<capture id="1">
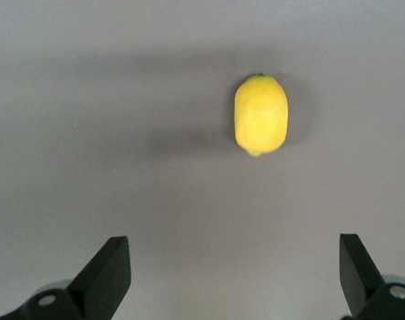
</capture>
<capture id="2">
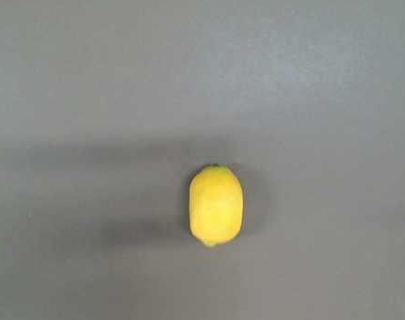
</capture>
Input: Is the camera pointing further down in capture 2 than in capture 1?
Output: no
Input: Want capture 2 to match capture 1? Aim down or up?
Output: down
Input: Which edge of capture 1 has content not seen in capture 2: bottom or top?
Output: bottom
